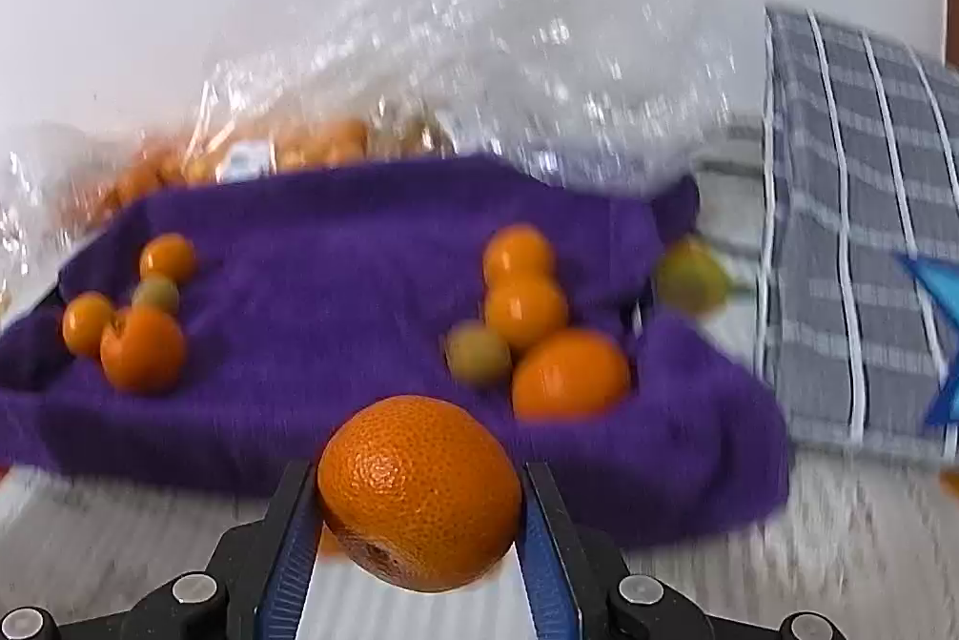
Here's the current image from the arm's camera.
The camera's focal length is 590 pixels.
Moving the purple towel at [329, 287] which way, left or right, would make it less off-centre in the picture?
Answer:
right
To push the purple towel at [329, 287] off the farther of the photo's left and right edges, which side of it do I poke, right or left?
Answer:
left
